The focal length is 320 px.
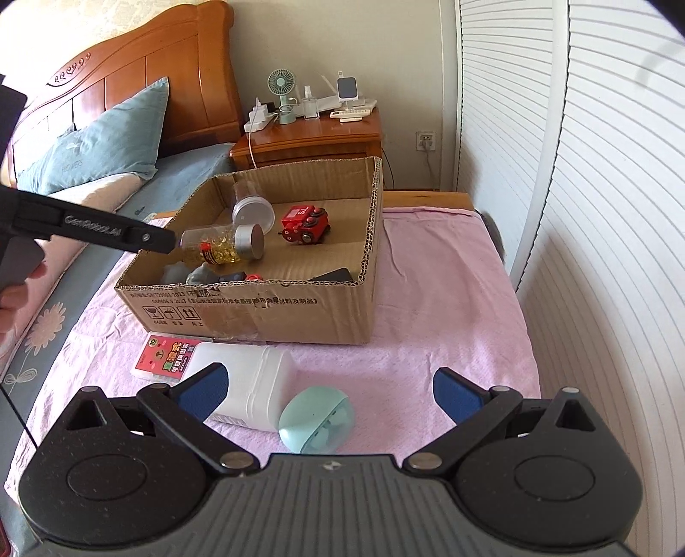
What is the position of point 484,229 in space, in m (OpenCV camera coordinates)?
(0.198, -0.083, 0.373)

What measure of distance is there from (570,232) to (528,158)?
269mm

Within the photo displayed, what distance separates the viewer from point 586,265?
364 millimetres

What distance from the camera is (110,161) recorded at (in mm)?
832

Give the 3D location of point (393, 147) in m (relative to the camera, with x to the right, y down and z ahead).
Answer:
(0.262, -0.618, 1.233)

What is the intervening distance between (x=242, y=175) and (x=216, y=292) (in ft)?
0.83

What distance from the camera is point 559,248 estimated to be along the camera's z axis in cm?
44.2

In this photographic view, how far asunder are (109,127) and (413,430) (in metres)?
1.27

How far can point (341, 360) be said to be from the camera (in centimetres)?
26.9

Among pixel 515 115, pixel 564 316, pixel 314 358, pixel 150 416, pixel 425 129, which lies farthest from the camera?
pixel 425 129

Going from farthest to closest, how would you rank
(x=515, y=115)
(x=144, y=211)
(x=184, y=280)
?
(x=144, y=211) > (x=515, y=115) > (x=184, y=280)

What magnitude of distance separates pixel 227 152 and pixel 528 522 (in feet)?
3.64

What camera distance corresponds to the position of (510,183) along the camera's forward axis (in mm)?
701

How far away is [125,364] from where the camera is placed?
29.7 centimetres

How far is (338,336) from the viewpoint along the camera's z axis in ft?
0.86

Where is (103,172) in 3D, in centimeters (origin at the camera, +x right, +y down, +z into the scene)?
(-79.5, -42.4, 84.1)

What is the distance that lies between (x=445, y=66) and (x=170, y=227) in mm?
1163

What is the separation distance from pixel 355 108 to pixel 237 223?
32.21 inches

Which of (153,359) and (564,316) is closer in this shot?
(153,359)

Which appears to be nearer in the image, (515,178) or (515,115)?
(515,115)

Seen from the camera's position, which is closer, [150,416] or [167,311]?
[150,416]

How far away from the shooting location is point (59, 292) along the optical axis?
21.82 inches

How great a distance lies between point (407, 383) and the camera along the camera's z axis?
24.6 centimetres
